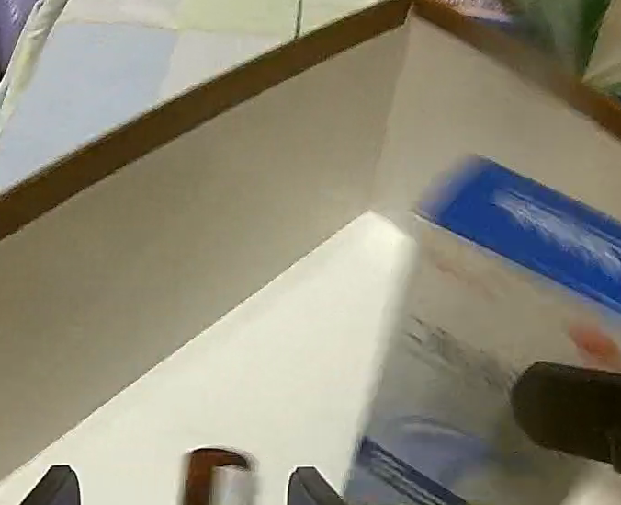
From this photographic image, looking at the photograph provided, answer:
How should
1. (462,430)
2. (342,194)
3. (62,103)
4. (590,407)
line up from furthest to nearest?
(62,103)
(342,194)
(462,430)
(590,407)

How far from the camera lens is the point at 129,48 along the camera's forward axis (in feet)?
1.292

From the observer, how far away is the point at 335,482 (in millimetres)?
238

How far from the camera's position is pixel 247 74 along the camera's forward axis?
0.652 feet

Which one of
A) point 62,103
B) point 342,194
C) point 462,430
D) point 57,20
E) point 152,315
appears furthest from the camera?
point 57,20

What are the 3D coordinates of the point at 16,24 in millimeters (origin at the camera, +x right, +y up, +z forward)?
(-652, 539, 1409)

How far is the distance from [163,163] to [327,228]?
0.122m

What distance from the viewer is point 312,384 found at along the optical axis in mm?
263

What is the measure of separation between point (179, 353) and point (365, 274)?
89 mm

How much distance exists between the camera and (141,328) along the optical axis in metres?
0.232

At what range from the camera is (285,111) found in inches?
8.74

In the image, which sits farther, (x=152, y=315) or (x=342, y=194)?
(x=342, y=194)

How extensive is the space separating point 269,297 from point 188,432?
69mm

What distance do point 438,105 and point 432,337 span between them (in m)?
0.134

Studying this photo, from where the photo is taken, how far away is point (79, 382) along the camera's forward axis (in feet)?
0.726

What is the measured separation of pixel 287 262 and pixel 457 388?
14.3 centimetres

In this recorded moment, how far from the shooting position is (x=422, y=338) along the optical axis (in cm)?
15.7

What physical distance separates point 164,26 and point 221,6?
4.3 cm

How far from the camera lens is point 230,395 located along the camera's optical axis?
10.05 inches

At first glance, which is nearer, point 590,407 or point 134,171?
point 590,407

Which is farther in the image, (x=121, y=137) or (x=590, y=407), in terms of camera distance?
(x=121, y=137)

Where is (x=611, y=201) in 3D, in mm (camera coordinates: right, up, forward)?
(108, 19, 228)

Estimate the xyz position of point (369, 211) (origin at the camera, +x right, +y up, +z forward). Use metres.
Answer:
(0.028, 0.020, 0.322)
